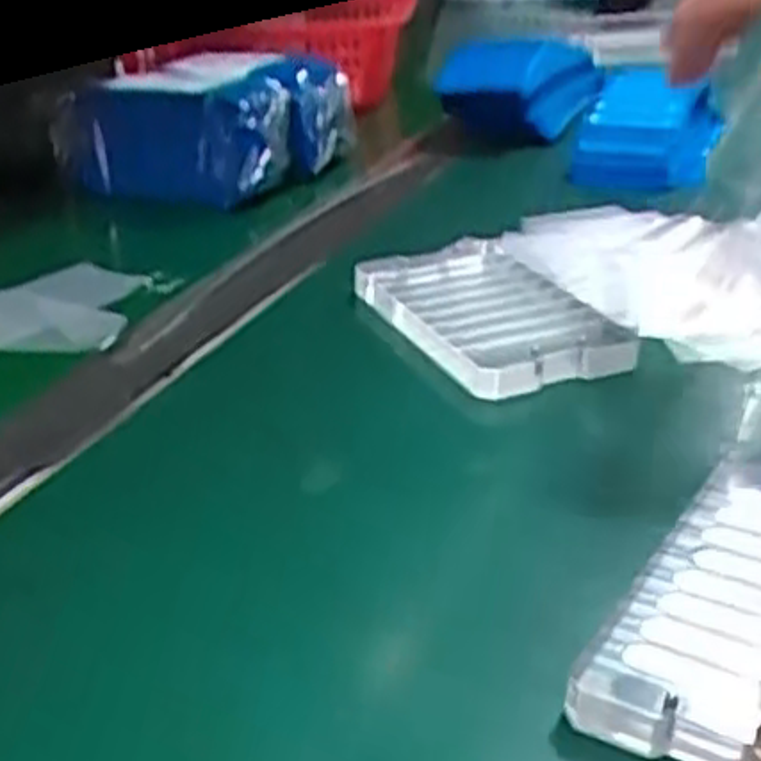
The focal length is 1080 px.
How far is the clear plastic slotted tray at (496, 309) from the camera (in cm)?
45.2
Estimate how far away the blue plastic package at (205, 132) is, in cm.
65.1
